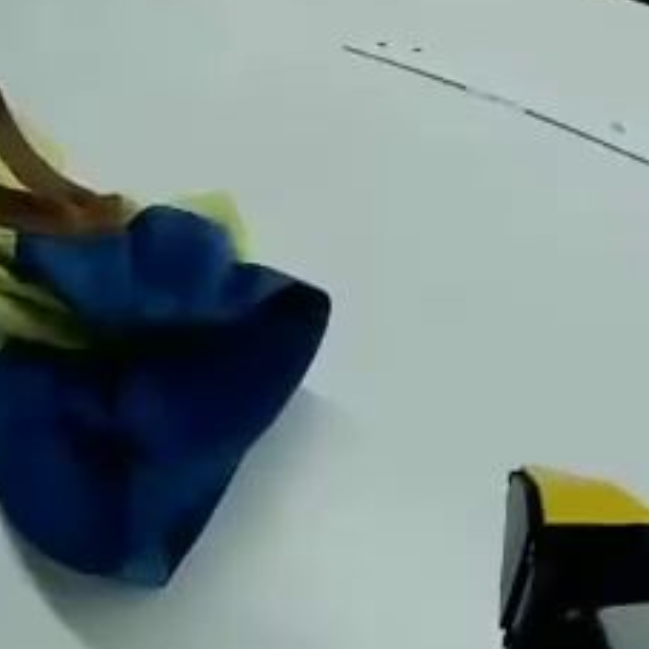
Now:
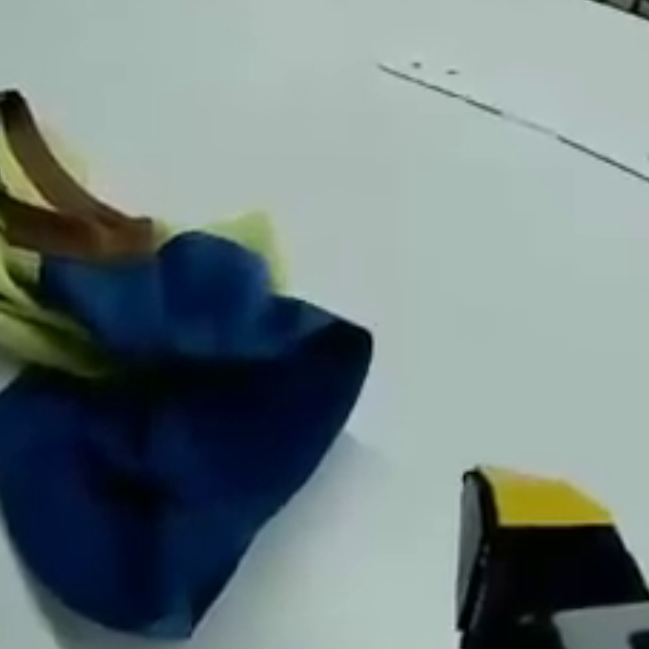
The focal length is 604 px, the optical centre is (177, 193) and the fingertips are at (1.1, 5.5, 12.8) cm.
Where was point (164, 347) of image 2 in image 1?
[132, 314]
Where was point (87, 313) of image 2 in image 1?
[61, 285]
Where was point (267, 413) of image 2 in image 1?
[228, 372]
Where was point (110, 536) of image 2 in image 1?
[87, 492]
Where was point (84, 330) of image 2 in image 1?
[60, 302]
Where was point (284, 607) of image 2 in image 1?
[256, 554]
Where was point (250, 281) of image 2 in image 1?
[213, 250]
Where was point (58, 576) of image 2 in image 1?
[40, 532]
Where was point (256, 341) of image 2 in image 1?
[216, 306]
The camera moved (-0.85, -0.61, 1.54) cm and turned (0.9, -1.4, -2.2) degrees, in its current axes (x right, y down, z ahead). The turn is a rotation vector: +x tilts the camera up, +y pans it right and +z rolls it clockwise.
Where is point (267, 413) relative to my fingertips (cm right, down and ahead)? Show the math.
Match in image 1: (228, 372)
Lens distortion: too large to triangulate
Depth ≈ 18.3 cm
Right of the camera ≈ 2.9 cm
Down from the camera ≈ 7.0 cm
Offset = (right, down, depth) - fingertips = (2.9, 7.0, 18.3) - (1.1, 5.5, 12.8) = (1.8, 1.5, 5.5) cm
Would the fingertips close on that exact spot? no
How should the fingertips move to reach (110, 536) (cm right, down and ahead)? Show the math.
Match in image 1: (87, 492)
Lens distortion: too large to triangulate
Depth ≈ 16.4 cm
Right of the camera ≈ -2.1 cm
Down from the camera ≈ 10.6 cm
Offset = (right, down, depth) - fingertips = (-2.1, 10.6, 16.4) - (1.1, 5.5, 12.8) = (-3.2, 5.1, 3.6) cm
Would the fingertips close on that exact spot? no
